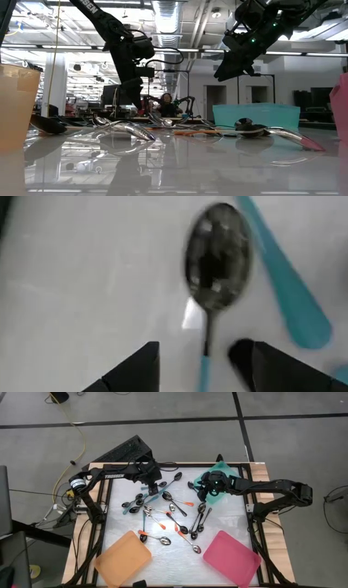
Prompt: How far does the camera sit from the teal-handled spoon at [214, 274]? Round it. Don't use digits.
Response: fifteen centimetres

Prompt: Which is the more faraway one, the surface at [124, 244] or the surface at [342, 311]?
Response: the surface at [124, 244]

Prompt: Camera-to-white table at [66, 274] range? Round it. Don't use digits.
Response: seventeen centimetres

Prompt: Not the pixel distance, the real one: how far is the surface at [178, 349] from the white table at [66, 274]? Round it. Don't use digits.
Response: eight centimetres

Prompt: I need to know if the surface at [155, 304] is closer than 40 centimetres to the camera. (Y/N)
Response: Y

